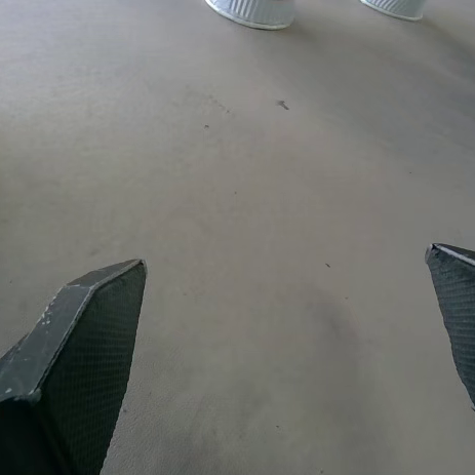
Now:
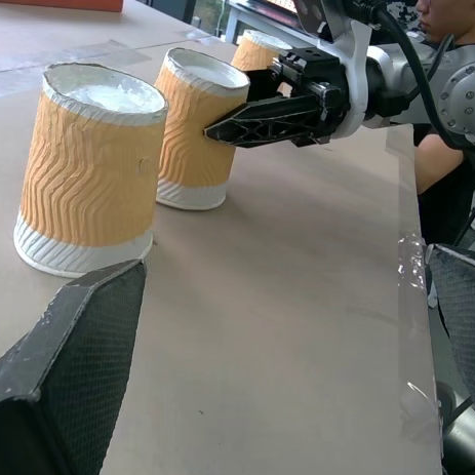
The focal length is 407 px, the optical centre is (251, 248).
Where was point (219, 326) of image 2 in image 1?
[341, 188]
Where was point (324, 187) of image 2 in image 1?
[472, 80]
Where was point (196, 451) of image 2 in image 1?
[309, 291]
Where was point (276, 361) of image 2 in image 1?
[402, 231]
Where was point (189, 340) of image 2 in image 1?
[308, 193]
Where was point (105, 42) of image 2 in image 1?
out of view
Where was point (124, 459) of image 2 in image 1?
[235, 280]
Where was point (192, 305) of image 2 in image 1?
[313, 164]
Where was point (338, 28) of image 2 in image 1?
out of view
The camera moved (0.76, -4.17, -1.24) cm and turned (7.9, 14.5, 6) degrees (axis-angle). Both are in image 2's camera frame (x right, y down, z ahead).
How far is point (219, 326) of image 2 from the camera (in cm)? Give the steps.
Same point in image 1: (341, 188)
Lens distortion: small
Without the rotation = (341, 188) rotated by (-7.9, -14.5, -6) degrees = (233, 242)
Disparity in y = 242 - 326 = -84 px
Pixels from centre = 242 - 248 = -6 px
Depth = (focal length × move down - pixels from centre × move ahead) / disparity = (407 × (-4.17) - (-6) × (-1.24)) / (-84) = (-1697.19 - 7.44) / (-84) = -1704.63 / (-84) = 20.3 cm
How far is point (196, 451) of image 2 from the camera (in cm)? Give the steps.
Same point in image 1: (309, 291)
Lens distortion: small
Without the rotation = (309, 291) rotated by (-7.9, -14.5, -6) degrees = (213, 348)
Disparity in y = 348 - 451 = -103 px
Pixels from centre = 348 - 248 = 100 px
Depth = (focal length × move down - pixels from centre × move ahead) / disparity = (407 × (-4.17) - 100 × (-1.24)) / (-103) = (-1697.19 - (-124)) / (-103) = -1573.19 / (-103) = 15.3 cm
